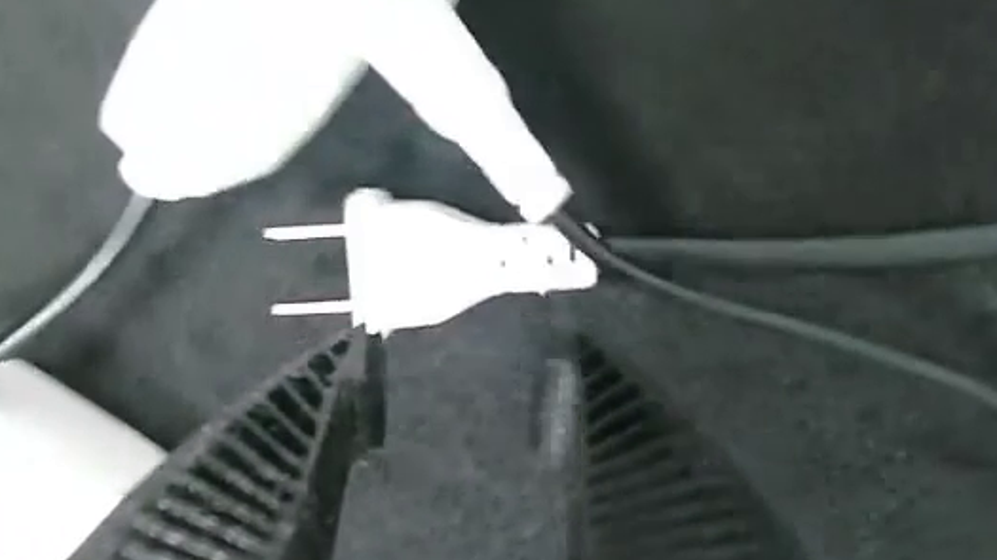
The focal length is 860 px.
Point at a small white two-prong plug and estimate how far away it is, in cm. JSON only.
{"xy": [424, 262], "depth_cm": 13.7}
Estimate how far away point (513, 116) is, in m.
0.119
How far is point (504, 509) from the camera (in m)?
0.155
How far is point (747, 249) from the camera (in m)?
0.132
